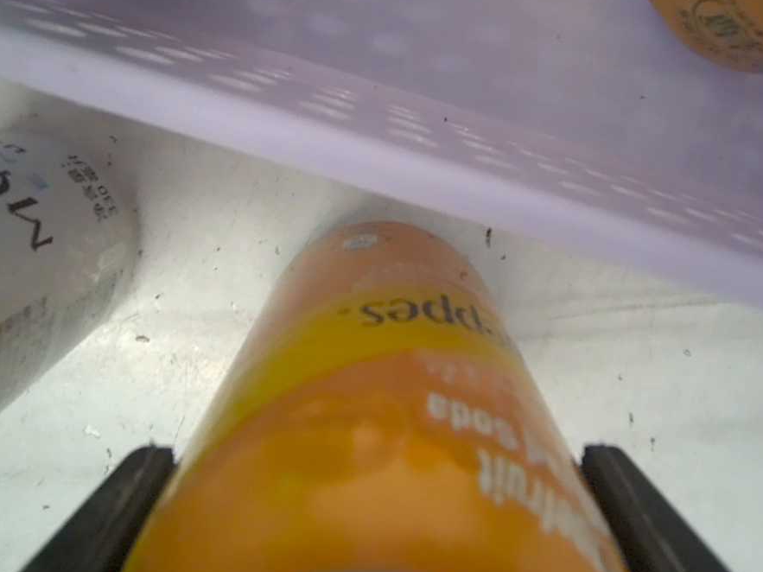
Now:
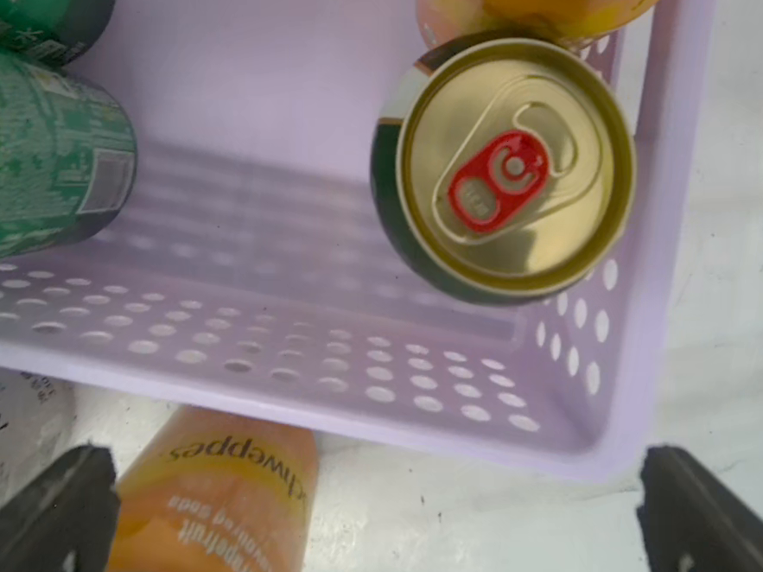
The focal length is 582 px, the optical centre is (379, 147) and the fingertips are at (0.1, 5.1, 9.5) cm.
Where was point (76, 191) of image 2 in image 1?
out of view
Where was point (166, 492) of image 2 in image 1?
[405, 384]
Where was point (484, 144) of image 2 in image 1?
out of view
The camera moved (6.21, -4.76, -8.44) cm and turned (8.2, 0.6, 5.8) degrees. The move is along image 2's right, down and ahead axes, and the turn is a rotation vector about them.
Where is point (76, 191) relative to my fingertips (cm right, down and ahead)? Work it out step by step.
In image 1: out of view, so can't triangulate
Estimated depth ≈ 19.1 cm
Right of the camera ≈ -9.9 cm
Down from the camera ≈ 1.3 cm
Offset = (right, down, depth) - fingertips = (-9.9, 1.3, 19.1) - (0.1, 5.1, 9.5) = (-10.0, -3.8, 9.6) cm
Between the fingers? no
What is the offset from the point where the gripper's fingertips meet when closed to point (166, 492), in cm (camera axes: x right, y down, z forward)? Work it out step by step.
In image 1: (405, 384)
Lens distortion: small
Corrected for the turn = (405, 384) rotated by (-8.2, -0.6, -5.8) degrees = (431, 484)
Parallax in x = 431 - 166 = 265 px
Pixels from centre = 431 - 379 = 52 px
Depth = (focal length × move right - pixels from centre × move ahead) / parallax = (582 × 6.21 - 52 × (-8.44)) / 265 = (3614.22 - (-438.88)) / 265 = 4053.1 / 265 = 15.3 cm
Right of the camera ≈ -5.6 cm
Down from the camera ≈ 8.5 cm
Offset = (right, down, depth) - fingertips = (-5.6, 8.5, 15.3) - (0.1, 5.1, 9.5) = (-5.7, 3.4, 5.8) cm
Between the fingers? no
